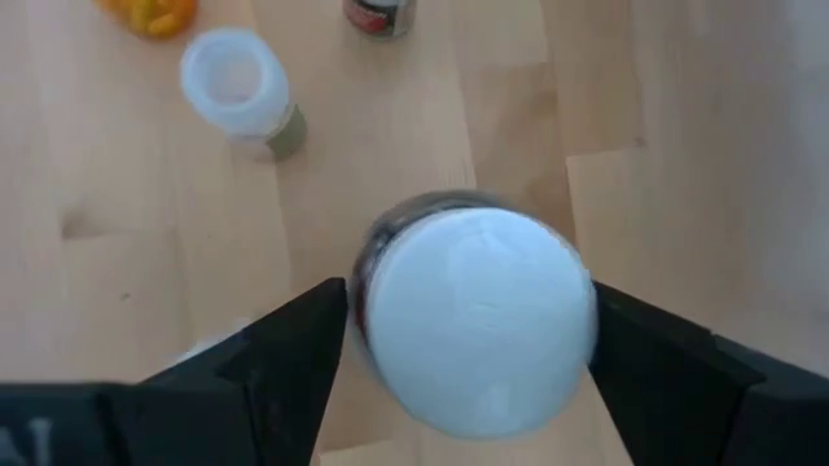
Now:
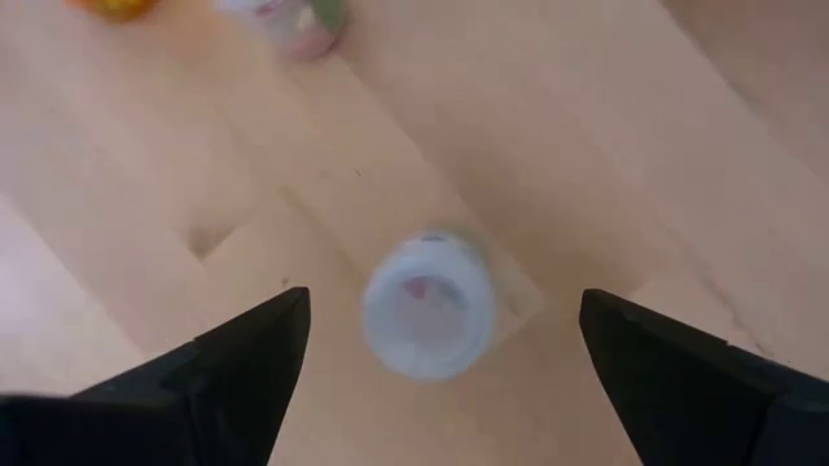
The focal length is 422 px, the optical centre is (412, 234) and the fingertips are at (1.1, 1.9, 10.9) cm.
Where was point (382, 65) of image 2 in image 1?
[303, 183]
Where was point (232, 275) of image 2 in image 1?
[80, 267]
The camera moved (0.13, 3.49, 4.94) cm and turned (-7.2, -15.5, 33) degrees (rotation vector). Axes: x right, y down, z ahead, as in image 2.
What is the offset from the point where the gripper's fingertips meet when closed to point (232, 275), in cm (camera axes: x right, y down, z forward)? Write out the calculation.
In image 1: (80, 267)
Lens distortion: small
Without the rotation = (80, 267) rotated by (7.2, 15.5, -33) degrees = (279, 334)
Parallax in y = 334 − 275 = 59 px
Pixels from centre = 334 − 234 = 100 px
Depth = (focal length × move down − pixels from centre × move ahead) / parallax = (422 × 3.49 − 100 × 4.94) / 59 = (1472.78 − 494) / 59 = 978.78 / 59 = 16.6 cm
Right of the camera = (x − centre x) × depth / focal length = (232 − 412) × 16.6 / 422 = -7.1 cm
Down from the camera = (y − centre y) × depth / focal length = (275 − 234) × 16.6 / 422 = 1.6 cm
From the fingertips = (right, down, depth) − fingertips = (-7.1, 1.6, 16.6) − (1.1, 1.9, 10.9) = (-8.2, -0.3, 5.7) cm
Between the fingers? no
